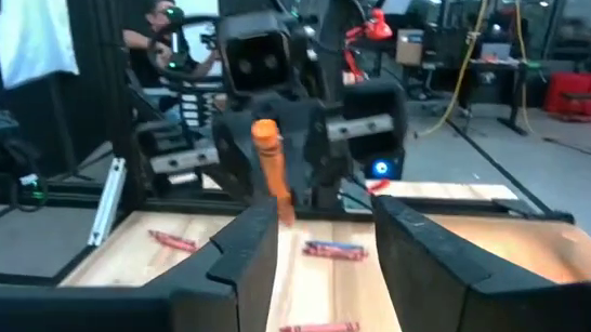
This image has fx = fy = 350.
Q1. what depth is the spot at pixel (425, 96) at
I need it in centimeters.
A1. approximately 429.9cm

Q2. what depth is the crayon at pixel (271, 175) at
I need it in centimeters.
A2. approximately 15.8cm

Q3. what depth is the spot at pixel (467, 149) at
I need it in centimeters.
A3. approximately 340.9cm

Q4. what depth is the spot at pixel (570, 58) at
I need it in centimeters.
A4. approximately 449.6cm

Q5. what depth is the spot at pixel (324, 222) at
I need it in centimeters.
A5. approximately 63.4cm

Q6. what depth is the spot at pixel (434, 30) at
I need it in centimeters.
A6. approximately 358.8cm

